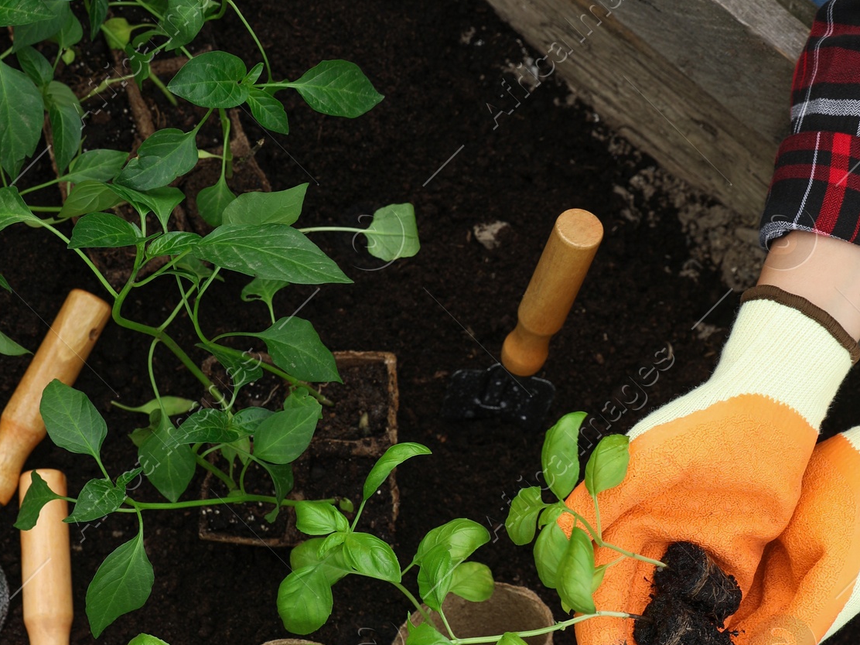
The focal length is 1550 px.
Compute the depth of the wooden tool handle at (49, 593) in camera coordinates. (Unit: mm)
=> That's 710mm.
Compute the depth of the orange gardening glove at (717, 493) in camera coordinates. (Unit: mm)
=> That's 636mm.
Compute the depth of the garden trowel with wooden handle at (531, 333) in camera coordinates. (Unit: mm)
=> That's 722mm.
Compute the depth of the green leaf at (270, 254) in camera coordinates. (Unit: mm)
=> That's 605mm.
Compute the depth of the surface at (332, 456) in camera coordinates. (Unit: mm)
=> That's 743mm.
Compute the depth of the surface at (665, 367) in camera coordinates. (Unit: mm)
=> That's 805mm.
